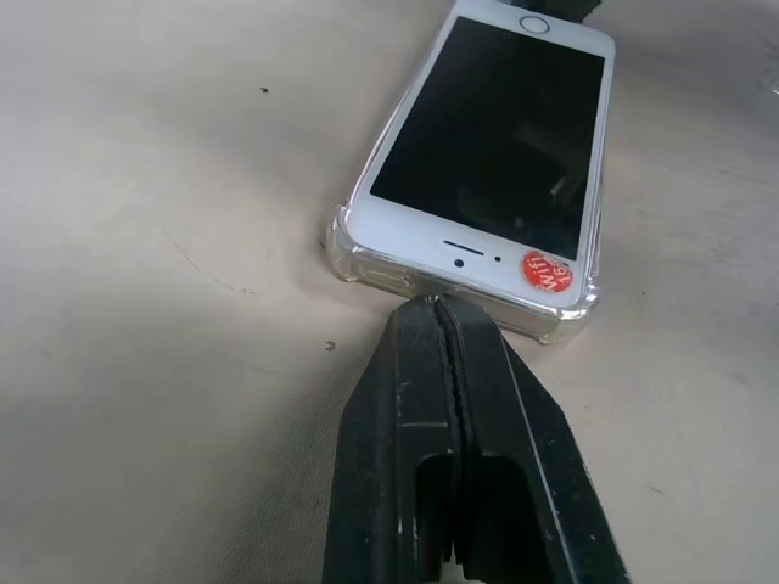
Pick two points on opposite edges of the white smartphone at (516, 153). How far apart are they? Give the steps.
True size ≈ 5.6 cm
Endpoints: (392, 119), (599, 176)
Size in pixels = sqrt((599 - 392)^2 + (176 - 119)^2) = 215 px
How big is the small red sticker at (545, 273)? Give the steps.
True size ≈ 1.2 cm
Endpoints: (521, 262), (569, 285)
Size in pixels = sqrt((569 - 521)^2 + (285 - 262)^2) = 53 px
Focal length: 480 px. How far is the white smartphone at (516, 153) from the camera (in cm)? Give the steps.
Depth = focal length * true size / size in pixels = 480 * 5.6 / 215 = 12.5 cm
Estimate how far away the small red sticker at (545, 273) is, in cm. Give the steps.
Depth = focal length * true size / size in pixels = 480 * 1.2 / 53 = 10.9 cm
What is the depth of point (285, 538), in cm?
8.0
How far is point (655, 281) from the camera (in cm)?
12.2
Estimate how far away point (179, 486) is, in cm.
8.4
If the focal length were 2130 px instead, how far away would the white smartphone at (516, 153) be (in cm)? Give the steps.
Depth = focal length * true size / size in pixels = 2130 * 5.6 / 215 = 55.5 cm
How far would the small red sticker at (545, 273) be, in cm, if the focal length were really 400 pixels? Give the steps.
Depth = focal length * true size / size in pixels = 400 * 1.2 / 53 = 9.1 cm
